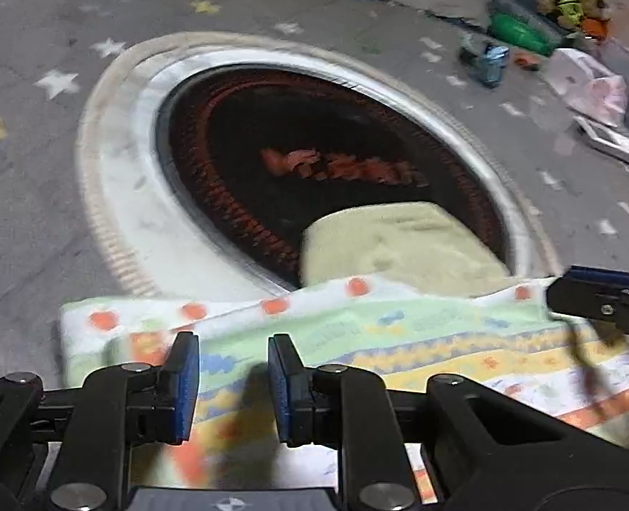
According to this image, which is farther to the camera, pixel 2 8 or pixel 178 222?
pixel 2 8

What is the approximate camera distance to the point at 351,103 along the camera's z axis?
388 millimetres

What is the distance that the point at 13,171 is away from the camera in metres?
0.21

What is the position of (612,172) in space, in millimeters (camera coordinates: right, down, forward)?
(346, -87, 535)

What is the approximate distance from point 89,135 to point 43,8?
162mm

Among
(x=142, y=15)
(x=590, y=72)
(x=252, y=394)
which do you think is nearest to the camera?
(x=252, y=394)

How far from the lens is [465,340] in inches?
8.60

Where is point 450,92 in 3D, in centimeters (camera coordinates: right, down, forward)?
(13.3, -15.1, 47.6)

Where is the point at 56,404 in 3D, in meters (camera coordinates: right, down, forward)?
(-0.047, 0.029, 0.089)

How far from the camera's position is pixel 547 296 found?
10.53 inches

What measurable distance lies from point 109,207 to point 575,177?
42.4 cm

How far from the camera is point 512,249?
1.102 ft

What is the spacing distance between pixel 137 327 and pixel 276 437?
59 mm

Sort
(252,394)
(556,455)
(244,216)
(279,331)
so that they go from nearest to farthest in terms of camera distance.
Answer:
(556,455)
(252,394)
(279,331)
(244,216)

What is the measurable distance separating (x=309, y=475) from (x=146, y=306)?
0.268 feet

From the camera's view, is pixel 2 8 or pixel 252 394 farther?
pixel 2 8

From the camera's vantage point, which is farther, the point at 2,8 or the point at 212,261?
the point at 2,8

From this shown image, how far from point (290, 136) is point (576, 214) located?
25.2cm

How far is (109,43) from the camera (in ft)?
1.05

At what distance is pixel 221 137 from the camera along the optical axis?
11.77 inches

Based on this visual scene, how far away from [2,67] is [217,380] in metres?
0.23

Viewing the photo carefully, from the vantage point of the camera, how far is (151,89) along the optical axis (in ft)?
0.99

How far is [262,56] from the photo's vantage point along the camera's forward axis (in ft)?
1.27
